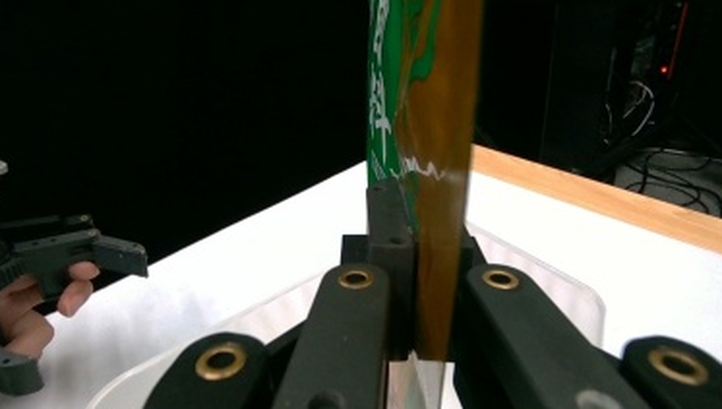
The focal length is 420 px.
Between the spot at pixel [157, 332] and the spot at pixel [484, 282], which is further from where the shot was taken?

The spot at pixel [157, 332].

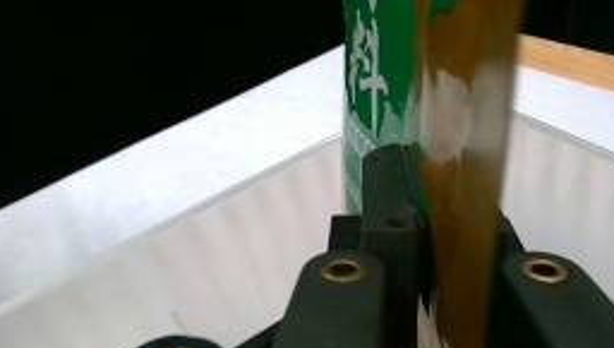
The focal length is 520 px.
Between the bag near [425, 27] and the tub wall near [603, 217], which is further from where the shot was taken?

The tub wall.

